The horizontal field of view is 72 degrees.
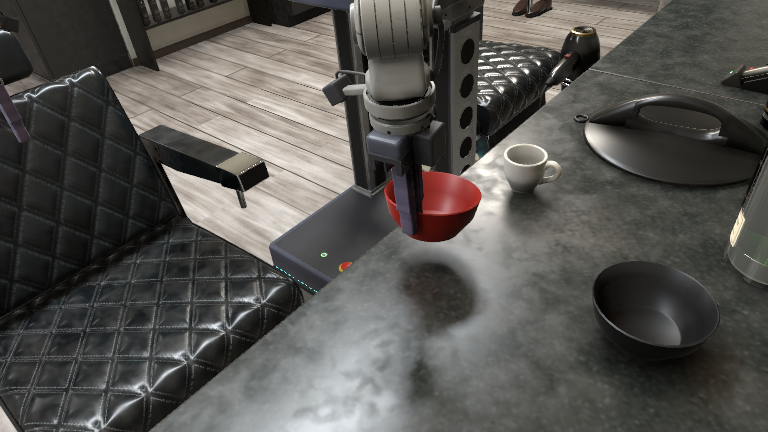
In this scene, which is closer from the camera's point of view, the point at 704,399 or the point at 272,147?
the point at 704,399

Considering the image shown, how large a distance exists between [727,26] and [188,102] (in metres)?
2.843

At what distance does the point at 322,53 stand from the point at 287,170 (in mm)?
1492

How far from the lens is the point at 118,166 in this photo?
4.052 feet

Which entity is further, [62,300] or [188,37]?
[188,37]

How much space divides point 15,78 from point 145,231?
0.421 metres

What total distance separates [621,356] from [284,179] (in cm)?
208.6

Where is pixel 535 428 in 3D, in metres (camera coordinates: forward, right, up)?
(0.501, 0.142, -0.199)

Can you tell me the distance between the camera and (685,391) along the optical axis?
518mm

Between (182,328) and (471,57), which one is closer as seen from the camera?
(182,328)

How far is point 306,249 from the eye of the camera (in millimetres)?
1683

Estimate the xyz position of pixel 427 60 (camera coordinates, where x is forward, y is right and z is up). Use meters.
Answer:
(2.108, 0.172, 0.614)

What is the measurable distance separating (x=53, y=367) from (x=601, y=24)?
3848mm

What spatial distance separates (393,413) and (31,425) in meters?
0.750

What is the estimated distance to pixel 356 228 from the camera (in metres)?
1.747

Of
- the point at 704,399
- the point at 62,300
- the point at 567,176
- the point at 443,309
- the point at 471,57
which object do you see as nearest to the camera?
the point at 704,399

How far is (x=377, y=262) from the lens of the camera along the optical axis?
0.698 m

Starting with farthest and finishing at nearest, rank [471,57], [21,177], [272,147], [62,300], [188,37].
[188,37]
[272,147]
[471,57]
[62,300]
[21,177]

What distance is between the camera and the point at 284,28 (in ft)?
13.843

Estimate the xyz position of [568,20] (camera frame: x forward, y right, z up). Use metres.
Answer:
(3.863, 1.336, 1.416)

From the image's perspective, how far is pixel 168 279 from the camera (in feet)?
3.918

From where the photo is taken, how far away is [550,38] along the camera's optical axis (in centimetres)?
361.6

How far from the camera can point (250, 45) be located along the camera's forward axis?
397.0cm
